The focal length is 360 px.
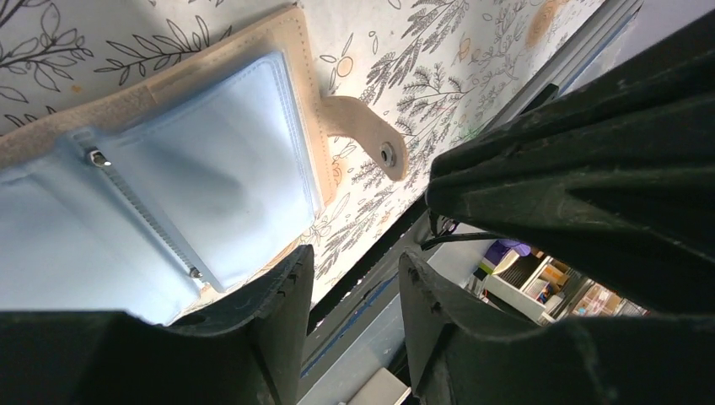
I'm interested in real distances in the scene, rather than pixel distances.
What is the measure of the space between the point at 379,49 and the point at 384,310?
1.078 ft

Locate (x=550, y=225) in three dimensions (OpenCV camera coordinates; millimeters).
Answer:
(42, 4, 79)

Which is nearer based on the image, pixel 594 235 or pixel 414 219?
pixel 594 235

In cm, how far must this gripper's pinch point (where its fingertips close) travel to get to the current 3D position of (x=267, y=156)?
5.1

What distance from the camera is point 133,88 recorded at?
0.103m

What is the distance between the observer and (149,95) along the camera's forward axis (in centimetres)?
10.7

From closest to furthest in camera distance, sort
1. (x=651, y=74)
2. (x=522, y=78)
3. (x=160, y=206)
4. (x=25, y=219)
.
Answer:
(x=651, y=74) < (x=25, y=219) < (x=160, y=206) < (x=522, y=78)

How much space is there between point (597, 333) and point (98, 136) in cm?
11.8

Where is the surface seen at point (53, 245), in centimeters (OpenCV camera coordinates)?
(-8.8, 1.1, 10.3)

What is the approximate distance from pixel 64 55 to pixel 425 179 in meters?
0.244

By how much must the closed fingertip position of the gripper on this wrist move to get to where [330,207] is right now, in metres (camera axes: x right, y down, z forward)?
(-0.015, -0.018, 0.068)

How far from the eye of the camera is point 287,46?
0.425 feet

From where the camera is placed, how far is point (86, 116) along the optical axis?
98mm

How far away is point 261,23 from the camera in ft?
0.387

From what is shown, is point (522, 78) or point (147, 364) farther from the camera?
point (522, 78)

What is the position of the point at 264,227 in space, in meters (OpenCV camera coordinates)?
(-0.043, 0.009, 0.163)

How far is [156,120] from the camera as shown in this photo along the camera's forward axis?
0.333 feet

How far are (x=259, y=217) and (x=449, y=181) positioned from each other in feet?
0.305

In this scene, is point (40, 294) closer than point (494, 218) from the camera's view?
No

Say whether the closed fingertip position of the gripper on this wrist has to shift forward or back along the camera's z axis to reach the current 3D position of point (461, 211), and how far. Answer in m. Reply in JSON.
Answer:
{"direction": "back", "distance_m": 0.062}

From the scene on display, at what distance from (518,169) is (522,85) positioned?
296 millimetres

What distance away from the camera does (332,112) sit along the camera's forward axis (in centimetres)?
16.1

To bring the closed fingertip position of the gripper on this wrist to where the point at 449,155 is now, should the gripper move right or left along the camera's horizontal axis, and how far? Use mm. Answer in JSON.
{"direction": "right", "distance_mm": 26}

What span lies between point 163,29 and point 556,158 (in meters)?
0.106

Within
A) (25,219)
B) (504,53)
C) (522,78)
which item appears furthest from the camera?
(522,78)

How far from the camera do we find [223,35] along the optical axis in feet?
0.368

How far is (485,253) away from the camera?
75.6cm
